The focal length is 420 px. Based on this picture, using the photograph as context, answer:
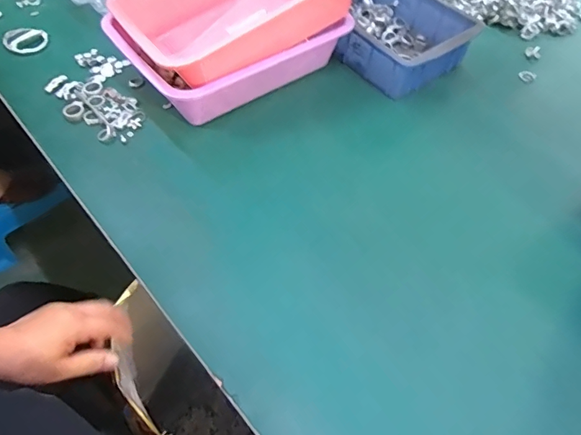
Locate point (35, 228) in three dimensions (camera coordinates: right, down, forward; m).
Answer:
(-0.706, 0.027, 1.183)

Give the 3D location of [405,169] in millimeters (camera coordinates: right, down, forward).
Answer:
(145, -62, 531)

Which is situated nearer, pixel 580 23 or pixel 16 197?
pixel 580 23

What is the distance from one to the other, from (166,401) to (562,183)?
2.526 feet

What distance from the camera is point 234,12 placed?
0.610 meters

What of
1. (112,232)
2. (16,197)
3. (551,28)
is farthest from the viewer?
(16,197)

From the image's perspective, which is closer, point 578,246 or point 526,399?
point 526,399

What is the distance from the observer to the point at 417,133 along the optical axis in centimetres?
57.7

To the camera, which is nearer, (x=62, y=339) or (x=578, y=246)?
(x=62, y=339)

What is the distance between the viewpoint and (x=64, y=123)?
0.564m

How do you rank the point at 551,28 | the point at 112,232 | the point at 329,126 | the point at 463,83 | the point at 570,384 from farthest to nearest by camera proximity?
the point at 551,28, the point at 463,83, the point at 329,126, the point at 112,232, the point at 570,384

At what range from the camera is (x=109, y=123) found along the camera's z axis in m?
0.552

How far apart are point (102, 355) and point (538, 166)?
577 mm

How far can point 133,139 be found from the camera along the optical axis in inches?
21.41

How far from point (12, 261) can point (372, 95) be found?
1119 mm

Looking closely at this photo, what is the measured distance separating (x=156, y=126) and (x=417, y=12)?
0.470m

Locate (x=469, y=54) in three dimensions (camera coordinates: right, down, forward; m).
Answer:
(0.292, -0.268, 0.674)

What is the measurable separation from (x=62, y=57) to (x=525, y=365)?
0.720 m

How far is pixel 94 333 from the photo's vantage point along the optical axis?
444 millimetres

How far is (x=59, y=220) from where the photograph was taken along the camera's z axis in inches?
46.73

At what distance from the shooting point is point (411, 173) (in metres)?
0.530

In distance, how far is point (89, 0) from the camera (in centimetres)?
66.3

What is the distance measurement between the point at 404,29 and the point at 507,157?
281 millimetres
